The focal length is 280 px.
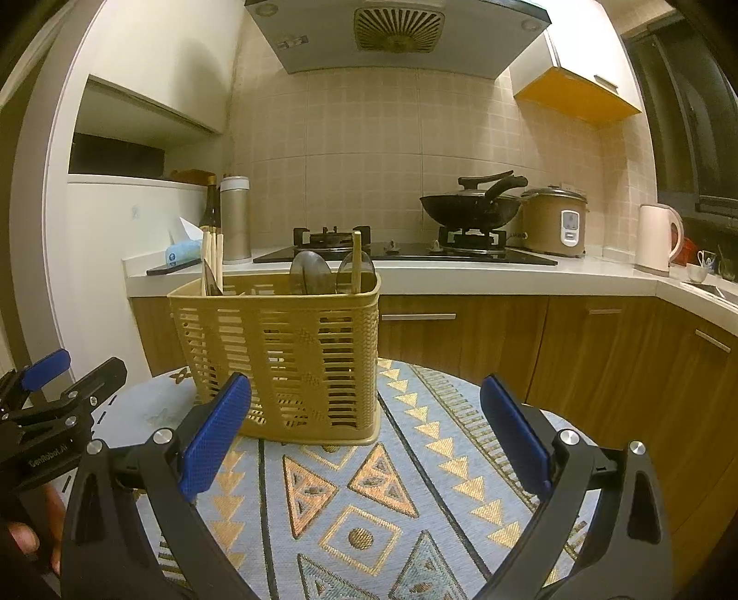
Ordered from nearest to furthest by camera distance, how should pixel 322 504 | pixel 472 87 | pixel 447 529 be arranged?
pixel 447 529 < pixel 322 504 < pixel 472 87

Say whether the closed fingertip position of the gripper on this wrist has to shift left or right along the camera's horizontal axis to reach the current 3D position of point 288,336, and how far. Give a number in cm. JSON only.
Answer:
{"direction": "left", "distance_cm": 6.0}

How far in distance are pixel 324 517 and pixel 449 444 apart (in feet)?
0.430

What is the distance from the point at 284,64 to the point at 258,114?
242mm

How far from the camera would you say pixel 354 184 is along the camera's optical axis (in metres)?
1.014

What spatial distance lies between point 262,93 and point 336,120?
14.47 inches

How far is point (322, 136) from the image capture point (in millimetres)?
963

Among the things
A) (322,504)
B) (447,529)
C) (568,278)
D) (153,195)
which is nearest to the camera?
(447,529)

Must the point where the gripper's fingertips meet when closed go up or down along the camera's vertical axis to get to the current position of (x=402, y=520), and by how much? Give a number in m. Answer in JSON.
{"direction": "down", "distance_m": 0.122}

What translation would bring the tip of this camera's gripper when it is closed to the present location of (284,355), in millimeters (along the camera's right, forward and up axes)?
(-65, 81, -6)

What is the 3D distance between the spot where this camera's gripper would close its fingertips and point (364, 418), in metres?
0.122

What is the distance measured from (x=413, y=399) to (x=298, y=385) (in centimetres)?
14.0

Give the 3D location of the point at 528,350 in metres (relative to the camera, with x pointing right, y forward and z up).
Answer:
(0.367, 0.565, -0.113)

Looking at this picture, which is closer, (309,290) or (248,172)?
(309,290)

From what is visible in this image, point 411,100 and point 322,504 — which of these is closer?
point 322,504

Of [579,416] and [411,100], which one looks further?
[411,100]

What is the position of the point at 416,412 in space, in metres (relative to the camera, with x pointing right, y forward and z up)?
(0.051, 0.280, -0.118)

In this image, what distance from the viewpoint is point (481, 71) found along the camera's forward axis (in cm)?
82.0

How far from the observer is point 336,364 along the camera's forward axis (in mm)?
213

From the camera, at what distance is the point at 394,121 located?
94.3 cm

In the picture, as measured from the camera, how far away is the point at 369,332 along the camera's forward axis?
20.5cm

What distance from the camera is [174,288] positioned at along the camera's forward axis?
1.691ft

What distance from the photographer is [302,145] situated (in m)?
0.971

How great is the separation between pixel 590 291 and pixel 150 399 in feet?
2.767

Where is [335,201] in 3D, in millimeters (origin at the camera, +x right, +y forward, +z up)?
(-121, 1034, 378)

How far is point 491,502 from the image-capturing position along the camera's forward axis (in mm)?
162

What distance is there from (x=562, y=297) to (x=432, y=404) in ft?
1.466
